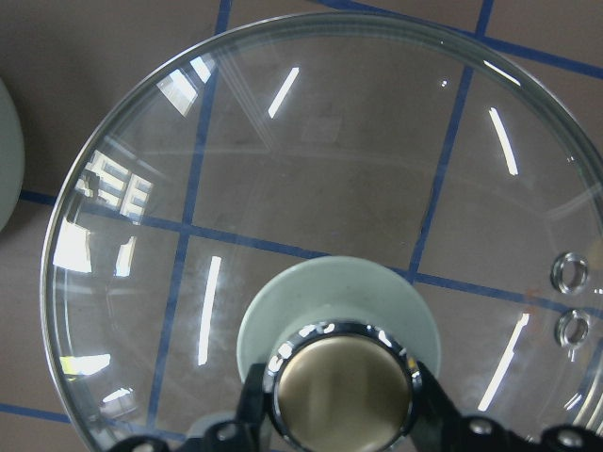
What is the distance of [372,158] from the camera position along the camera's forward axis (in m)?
0.39

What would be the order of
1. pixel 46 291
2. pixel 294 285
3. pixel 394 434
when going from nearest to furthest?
pixel 394 434, pixel 294 285, pixel 46 291

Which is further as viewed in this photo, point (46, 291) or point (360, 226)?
point (360, 226)

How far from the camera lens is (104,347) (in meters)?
0.20

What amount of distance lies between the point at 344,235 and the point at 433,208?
88mm

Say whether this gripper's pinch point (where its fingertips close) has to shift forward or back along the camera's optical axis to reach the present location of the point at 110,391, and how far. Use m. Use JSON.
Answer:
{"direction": "forward", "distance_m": 0.045}

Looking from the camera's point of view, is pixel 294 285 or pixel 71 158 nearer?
pixel 294 285

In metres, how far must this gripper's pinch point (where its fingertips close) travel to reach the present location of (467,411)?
0.33

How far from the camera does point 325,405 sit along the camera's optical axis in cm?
13.1

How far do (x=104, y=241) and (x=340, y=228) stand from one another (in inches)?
9.69

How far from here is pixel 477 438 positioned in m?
0.10

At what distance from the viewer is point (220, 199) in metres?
0.38

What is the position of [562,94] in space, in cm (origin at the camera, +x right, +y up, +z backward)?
(24.7, 12.5, -42.1)

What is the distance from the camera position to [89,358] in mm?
199

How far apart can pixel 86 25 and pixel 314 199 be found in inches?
10.11

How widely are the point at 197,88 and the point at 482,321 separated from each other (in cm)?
35.7

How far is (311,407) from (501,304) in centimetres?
33.9

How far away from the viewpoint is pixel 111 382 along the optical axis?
8.12 inches

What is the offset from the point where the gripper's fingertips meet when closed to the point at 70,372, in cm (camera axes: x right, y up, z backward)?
(-11.4, -0.5, -3.0)

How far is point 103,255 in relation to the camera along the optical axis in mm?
206

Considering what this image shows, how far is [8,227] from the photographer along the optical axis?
16.64 inches

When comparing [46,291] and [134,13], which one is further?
[134,13]

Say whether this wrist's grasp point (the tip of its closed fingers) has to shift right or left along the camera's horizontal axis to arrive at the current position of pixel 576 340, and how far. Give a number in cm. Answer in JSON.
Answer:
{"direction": "right", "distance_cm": 12.4}

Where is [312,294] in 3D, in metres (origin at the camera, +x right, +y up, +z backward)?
(0.002, -0.026, -0.156)

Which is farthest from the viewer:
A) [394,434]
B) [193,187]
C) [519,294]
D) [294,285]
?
[519,294]

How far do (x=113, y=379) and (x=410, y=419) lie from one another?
0.478 ft

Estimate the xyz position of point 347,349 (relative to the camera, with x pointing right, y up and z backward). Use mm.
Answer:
(12, -38, -131)
